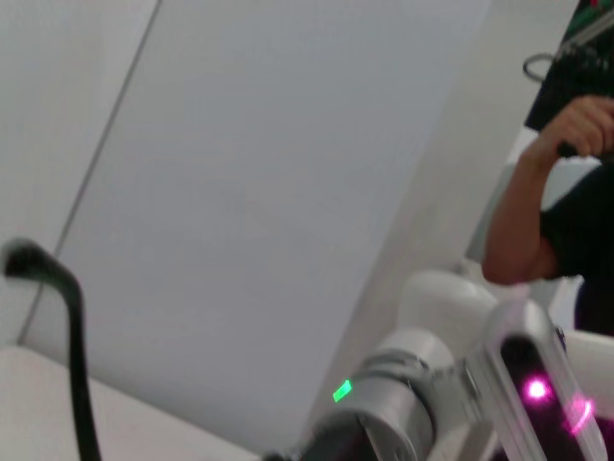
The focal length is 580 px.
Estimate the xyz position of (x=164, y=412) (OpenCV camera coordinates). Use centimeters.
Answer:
(-17.6, 23.2, 76.2)

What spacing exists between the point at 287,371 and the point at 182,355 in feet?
0.448

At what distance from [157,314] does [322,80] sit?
14.16 inches

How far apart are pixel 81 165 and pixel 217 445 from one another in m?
0.382

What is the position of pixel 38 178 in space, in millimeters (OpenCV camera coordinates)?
(-277, -58, 626)

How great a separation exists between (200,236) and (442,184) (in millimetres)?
904

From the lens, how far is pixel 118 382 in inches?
30.04

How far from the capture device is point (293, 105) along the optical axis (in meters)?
0.714

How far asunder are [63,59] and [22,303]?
12.46 inches

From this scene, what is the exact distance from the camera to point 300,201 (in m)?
0.731

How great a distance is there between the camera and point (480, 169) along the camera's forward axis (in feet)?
4.877

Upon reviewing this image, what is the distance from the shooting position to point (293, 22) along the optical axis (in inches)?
27.55

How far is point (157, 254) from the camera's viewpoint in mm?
738

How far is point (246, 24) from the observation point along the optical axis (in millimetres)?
700

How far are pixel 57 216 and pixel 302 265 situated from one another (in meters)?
0.300

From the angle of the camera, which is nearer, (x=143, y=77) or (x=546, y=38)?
(x=143, y=77)

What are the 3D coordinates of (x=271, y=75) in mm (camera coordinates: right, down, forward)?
(-35, -191, 709)

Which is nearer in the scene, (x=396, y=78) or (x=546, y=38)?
(x=396, y=78)

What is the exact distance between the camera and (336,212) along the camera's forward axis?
2.413ft

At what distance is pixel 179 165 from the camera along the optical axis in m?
0.723
